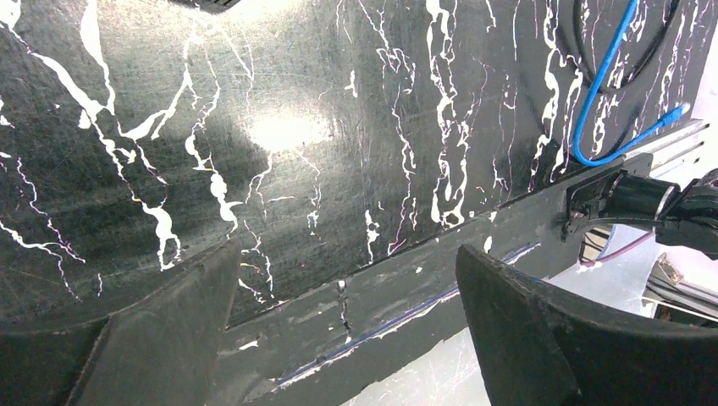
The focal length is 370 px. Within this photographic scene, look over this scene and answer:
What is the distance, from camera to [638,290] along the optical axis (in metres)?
0.66

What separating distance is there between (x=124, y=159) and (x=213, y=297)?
96 mm

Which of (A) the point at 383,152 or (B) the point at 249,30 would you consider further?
(A) the point at 383,152

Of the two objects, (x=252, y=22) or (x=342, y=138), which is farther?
(x=342, y=138)

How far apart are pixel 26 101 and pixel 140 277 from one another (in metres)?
0.09

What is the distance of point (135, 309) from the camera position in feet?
0.26

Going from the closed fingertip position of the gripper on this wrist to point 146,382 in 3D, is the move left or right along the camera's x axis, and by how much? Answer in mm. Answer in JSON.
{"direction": "left", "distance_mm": 44}

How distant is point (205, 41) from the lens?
0.577 feet

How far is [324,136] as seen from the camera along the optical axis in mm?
227

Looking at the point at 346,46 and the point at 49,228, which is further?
the point at 346,46

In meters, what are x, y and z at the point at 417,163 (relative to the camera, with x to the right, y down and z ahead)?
(0.049, -0.032, 0.275)

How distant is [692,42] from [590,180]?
0.25 metres

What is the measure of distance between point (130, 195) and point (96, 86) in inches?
2.02

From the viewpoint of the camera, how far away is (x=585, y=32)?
0.34 meters

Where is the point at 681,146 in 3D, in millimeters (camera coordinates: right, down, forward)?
(513, -93, 564)

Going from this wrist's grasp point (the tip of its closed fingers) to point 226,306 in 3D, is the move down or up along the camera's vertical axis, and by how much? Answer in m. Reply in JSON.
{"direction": "down", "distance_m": 0.019}

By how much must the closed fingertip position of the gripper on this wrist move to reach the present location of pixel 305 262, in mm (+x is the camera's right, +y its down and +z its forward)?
(-29, 20, 98)

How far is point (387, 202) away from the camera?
10.65 inches

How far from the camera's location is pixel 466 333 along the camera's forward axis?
38.3 centimetres

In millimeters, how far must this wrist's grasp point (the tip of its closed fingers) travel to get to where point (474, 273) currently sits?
50

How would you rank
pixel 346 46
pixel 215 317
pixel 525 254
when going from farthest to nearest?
pixel 525 254 → pixel 346 46 → pixel 215 317

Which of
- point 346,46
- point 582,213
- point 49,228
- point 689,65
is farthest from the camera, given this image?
point 689,65

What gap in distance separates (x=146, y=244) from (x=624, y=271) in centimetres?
68.7

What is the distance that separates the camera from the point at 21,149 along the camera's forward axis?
0.497 feet

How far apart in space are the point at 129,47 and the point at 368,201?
0.16m

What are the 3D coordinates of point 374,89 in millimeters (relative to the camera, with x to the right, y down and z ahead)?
(14, -76, 236)

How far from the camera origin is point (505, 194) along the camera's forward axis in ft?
1.15
